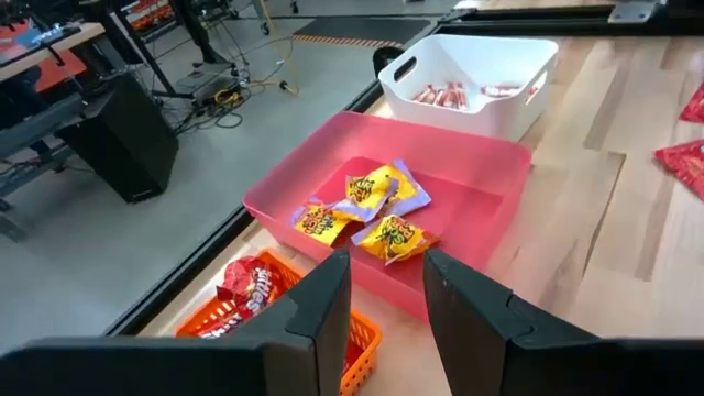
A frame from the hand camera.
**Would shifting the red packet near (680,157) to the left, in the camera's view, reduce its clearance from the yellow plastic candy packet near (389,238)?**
Yes

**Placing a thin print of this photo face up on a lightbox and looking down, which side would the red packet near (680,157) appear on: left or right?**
Right

